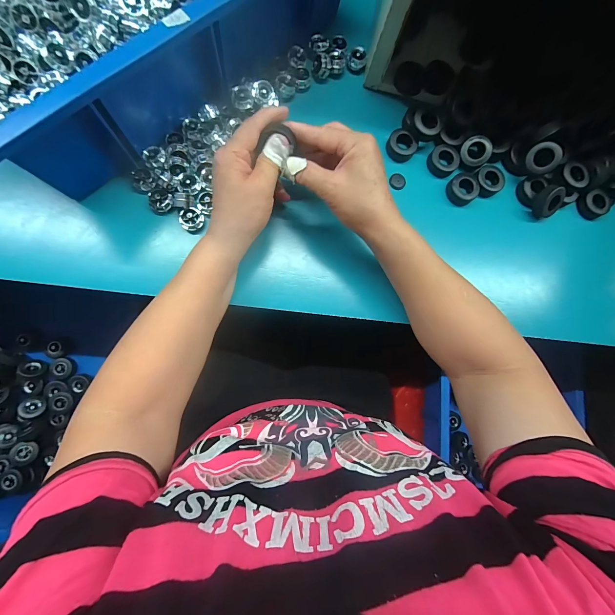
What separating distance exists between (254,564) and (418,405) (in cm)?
52.3

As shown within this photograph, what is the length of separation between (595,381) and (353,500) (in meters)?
0.68

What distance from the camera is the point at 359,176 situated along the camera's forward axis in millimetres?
255

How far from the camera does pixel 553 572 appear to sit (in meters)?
0.15

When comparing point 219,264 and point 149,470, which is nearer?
point 149,470

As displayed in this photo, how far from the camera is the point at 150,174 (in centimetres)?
31.6

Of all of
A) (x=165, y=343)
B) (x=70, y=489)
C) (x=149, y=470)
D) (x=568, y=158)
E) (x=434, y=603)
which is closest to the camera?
(x=434, y=603)

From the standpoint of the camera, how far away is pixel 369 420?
31.0 cm

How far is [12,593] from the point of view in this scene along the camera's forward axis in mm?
145

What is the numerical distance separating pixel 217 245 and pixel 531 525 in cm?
30.9

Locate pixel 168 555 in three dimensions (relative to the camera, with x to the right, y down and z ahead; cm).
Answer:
(-7.9, 14.0, 16.1)

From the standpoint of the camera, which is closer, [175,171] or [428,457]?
[428,457]

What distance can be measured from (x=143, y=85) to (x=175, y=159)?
6.8 cm

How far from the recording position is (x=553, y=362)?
63.3 centimetres

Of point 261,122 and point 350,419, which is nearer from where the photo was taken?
point 261,122

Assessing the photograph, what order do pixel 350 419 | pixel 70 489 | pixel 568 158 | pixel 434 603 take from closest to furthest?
pixel 434 603, pixel 70 489, pixel 350 419, pixel 568 158

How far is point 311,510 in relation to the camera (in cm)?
19.8

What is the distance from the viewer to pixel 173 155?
1.033 feet

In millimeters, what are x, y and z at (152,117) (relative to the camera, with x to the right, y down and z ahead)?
(-166, -203, 306)

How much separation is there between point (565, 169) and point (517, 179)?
55 millimetres

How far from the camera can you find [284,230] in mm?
381

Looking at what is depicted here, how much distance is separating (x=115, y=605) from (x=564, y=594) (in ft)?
0.72

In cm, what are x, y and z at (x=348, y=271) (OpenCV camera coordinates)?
(4.8, -4.2, 33.8)
